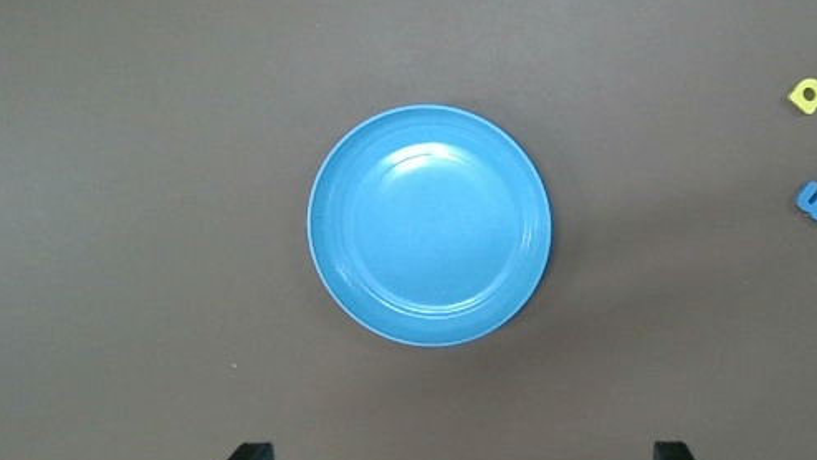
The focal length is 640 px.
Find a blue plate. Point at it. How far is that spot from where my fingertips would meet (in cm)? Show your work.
Where the fingertips would meet: at (466, 456), depth ≈ 16.4 cm
Blue plate: at (430, 225), depth ≈ 53.5 cm
Forward = object depth - fingertip depth = 53.5 - 16.4 = 37.1 cm
Right of the fingertips ≈ -5.3 cm
Down from the fingertips ≈ -5.2 cm
Straight-line distance = √(forward² + right² + down²) = √(37.1² + (-5.3)² + (-5.2)²) = 37.8 cm
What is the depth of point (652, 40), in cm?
51.6
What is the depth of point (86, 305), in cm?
56.1
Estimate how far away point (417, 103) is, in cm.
52.8
